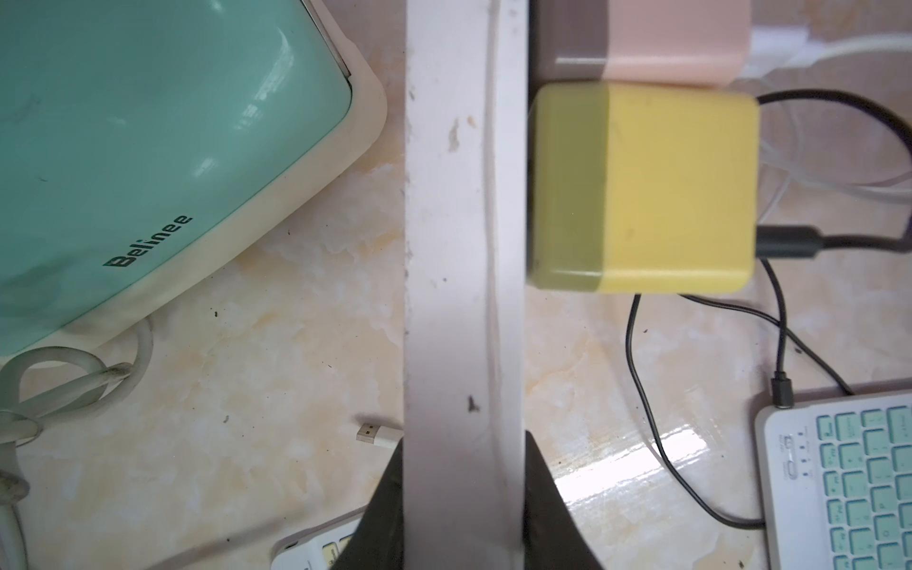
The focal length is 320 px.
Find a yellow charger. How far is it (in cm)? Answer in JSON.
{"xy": [644, 196], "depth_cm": 6.2}
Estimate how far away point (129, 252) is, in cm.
15.7
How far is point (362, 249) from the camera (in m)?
0.218
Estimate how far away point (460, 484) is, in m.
0.061
